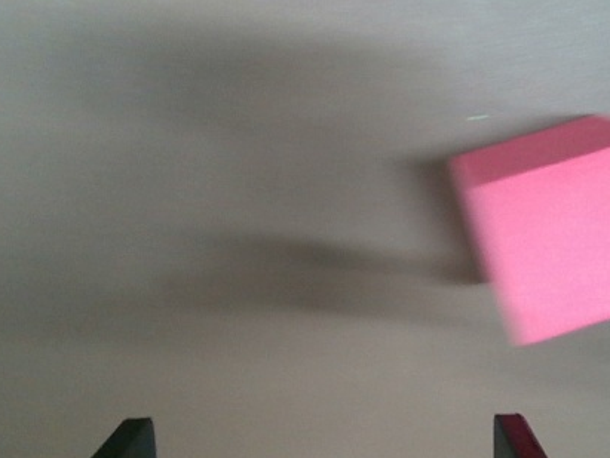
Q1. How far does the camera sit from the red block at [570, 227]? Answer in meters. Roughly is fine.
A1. ~0.17 m

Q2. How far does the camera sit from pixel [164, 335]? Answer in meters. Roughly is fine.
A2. ~0.27 m

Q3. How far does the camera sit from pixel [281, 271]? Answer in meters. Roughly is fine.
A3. ~0.26 m

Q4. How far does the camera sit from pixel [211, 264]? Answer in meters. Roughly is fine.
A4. ~0.26 m

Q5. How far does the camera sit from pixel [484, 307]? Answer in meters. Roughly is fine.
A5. ~0.25 m

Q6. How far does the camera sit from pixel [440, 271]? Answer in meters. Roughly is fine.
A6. ~0.25 m

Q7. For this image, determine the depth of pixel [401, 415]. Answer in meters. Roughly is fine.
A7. ~0.27 m

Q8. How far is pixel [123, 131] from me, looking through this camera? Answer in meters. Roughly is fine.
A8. ~0.25 m

